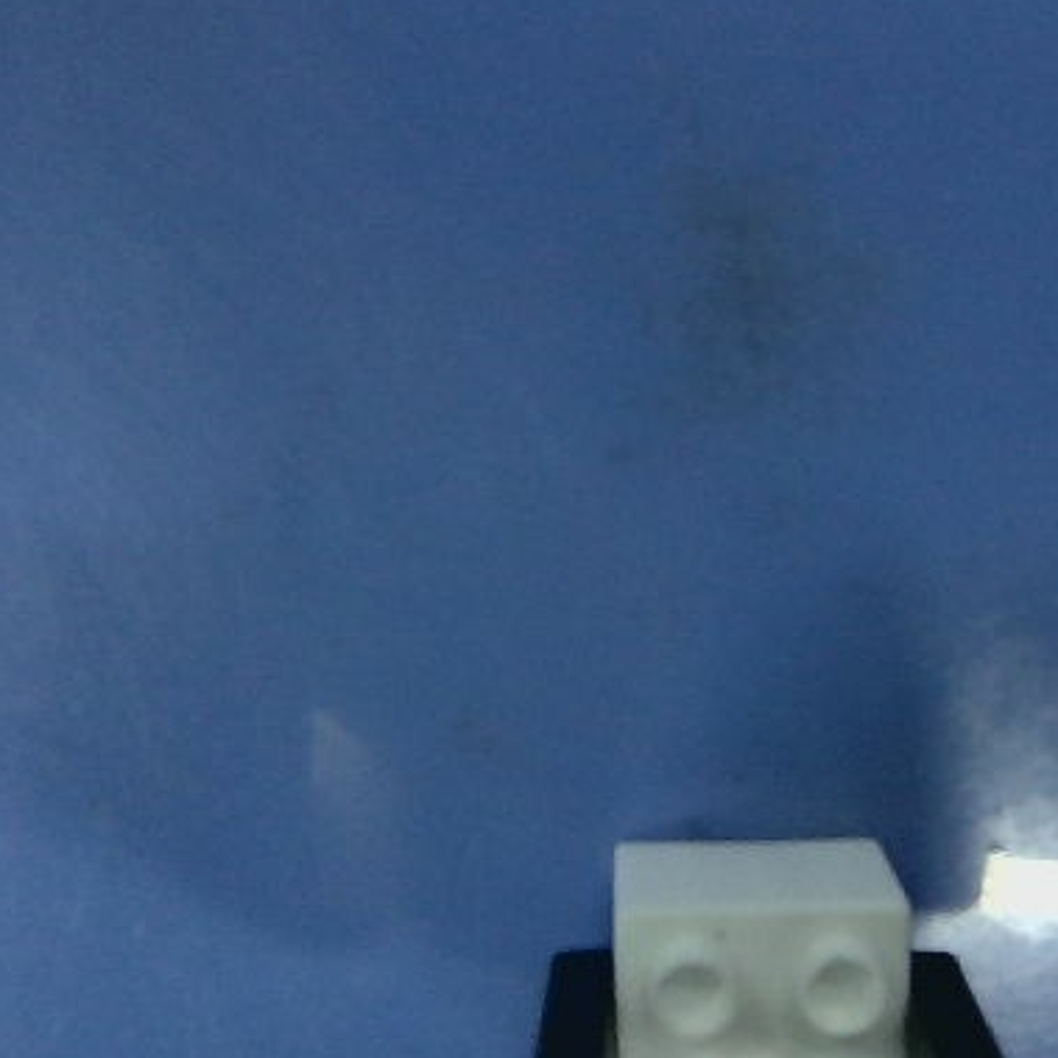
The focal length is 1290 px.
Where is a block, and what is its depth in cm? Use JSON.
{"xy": [760, 950], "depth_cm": 13.6}
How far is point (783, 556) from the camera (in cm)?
14.6
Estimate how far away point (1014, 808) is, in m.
0.152
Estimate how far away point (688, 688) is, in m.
0.147
